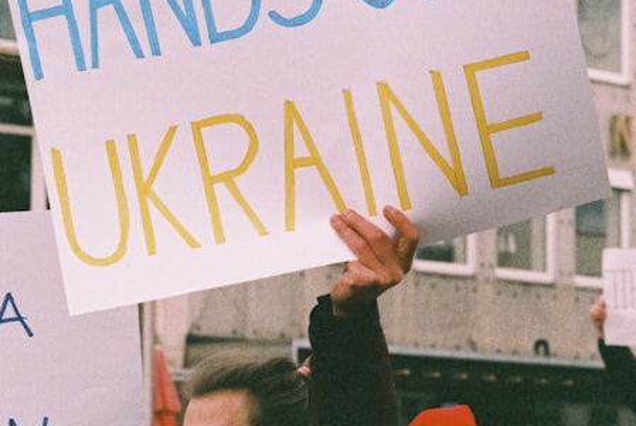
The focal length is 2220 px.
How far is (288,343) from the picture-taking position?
29.6 meters

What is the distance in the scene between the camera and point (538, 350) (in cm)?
3262

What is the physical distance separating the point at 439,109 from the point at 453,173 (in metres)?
0.10

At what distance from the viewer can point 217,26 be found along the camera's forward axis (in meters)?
3.54

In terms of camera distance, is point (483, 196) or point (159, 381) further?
point (159, 381)

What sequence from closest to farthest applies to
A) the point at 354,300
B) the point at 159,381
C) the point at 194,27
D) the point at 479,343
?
the point at 354,300 → the point at 194,27 → the point at 159,381 → the point at 479,343

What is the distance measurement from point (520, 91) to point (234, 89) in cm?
47

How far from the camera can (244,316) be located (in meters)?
28.9

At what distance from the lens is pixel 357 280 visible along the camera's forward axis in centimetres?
303

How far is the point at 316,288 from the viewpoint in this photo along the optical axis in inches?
1164

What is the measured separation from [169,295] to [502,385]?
1137 inches

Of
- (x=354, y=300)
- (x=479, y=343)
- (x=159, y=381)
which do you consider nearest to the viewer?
(x=354, y=300)

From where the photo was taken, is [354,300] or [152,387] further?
[152,387]

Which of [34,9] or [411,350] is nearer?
[34,9]

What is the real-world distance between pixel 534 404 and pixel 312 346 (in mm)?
29656

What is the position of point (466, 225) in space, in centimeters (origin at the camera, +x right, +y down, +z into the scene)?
(22, 2, 326)

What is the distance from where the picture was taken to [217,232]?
341 cm

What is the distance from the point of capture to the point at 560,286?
33443mm

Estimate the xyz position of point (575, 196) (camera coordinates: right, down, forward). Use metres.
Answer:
(0.38, -0.02, 3.25)

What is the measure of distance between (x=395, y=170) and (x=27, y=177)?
84.6 ft

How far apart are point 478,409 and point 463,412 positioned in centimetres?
2475

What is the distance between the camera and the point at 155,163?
3498 millimetres

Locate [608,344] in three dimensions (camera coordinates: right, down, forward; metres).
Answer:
(1.30, 0.59, 9.99)
